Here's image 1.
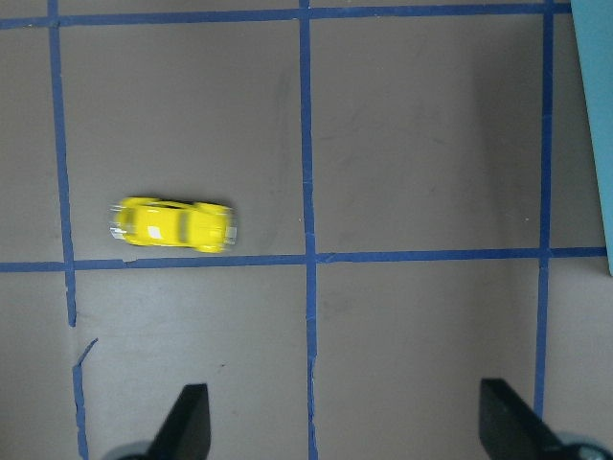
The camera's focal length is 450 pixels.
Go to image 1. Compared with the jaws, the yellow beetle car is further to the left in the image.
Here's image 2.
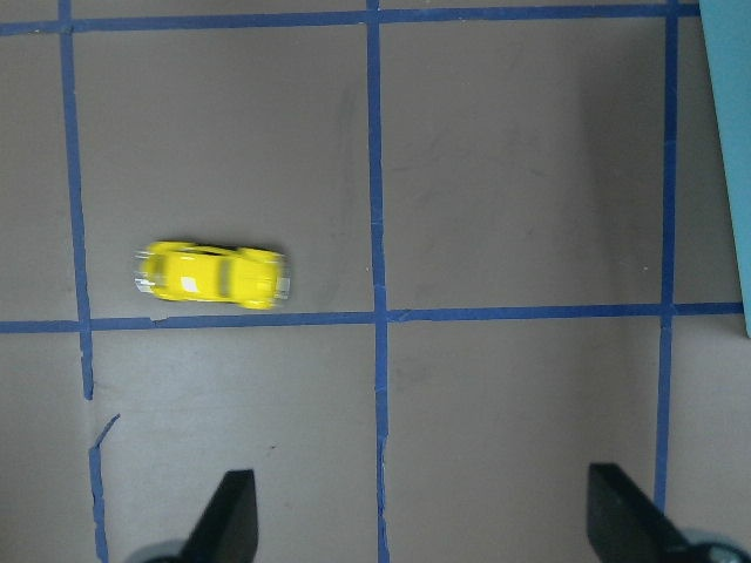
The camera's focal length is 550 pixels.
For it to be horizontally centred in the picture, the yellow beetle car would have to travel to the right.
